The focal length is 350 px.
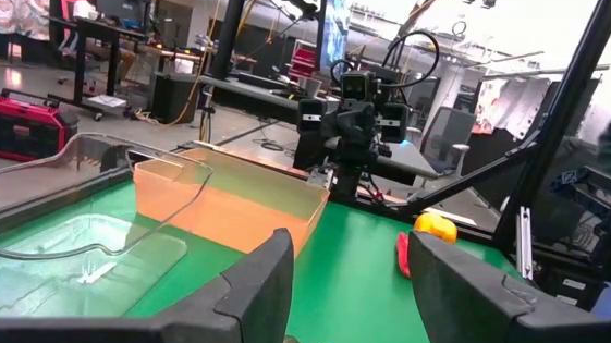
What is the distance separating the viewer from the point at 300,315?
1.227 feet

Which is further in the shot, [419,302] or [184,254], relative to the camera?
[184,254]

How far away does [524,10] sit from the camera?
3909 millimetres

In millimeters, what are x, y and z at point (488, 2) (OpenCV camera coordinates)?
(2142, -1975, 4073)

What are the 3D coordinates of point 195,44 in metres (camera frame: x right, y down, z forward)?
(-1.387, -1.610, 4.561)

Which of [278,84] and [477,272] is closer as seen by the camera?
[477,272]

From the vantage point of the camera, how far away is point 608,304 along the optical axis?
746 mm

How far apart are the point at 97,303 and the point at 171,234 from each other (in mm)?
149

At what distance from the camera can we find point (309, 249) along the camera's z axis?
1.709 feet

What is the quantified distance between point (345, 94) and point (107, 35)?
4433mm

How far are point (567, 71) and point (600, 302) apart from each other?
522mm

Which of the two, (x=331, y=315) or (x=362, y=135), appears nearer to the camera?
(x=331, y=315)

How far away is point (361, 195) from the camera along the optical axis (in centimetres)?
79.3

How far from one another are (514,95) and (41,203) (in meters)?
4.75

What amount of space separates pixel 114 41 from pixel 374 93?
14.681 ft

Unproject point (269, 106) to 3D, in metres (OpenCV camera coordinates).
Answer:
(-0.112, -0.205, 1.123)

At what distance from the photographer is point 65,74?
4.58 meters

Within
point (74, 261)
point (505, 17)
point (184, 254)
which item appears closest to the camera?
point (74, 261)

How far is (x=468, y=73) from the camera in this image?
14.346 ft

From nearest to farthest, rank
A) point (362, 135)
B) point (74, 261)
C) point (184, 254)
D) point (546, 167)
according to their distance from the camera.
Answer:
point (74, 261) < point (184, 254) < point (362, 135) < point (546, 167)

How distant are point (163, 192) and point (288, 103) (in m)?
0.69

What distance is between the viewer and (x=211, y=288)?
69mm

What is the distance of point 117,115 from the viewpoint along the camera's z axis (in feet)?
13.62
